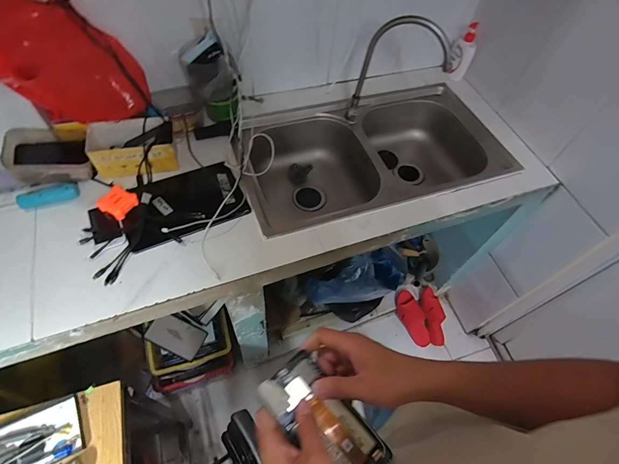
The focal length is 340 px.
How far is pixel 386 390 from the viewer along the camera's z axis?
1.180ft

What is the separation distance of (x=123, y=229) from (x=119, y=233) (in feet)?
0.040

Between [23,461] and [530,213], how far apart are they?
1342 millimetres

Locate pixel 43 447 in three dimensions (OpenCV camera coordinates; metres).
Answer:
(-0.481, 0.389, 0.624)

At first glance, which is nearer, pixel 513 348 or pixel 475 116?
pixel 475 116

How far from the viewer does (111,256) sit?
0.742 m

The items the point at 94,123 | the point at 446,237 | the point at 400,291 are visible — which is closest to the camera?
the point at 94,123

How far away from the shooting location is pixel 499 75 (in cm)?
134.1

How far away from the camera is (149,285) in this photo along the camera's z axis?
2.376 ft

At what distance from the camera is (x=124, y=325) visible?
711 millimetres

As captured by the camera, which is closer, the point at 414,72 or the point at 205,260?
the point at 205,260

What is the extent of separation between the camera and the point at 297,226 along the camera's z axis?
85.7 centimetres

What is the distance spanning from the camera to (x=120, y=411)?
67.6 centimetres

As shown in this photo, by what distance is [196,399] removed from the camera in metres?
1.295

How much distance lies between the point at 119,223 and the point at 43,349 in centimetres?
28.7

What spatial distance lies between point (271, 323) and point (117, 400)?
68.9cm

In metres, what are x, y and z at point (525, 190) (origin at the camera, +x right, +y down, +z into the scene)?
(0.574, -0.111, 0.919)

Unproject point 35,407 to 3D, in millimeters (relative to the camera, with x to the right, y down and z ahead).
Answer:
(-517, 332, 652)

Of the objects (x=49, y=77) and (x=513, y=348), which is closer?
(x=49, y=77)

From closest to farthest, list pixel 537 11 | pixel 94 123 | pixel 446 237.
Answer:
pixel 94 123 → pixel 537 11 → pixel 446 237

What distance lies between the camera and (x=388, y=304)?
4.947 ft

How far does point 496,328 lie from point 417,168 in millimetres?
751

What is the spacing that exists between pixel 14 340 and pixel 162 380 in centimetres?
54.3
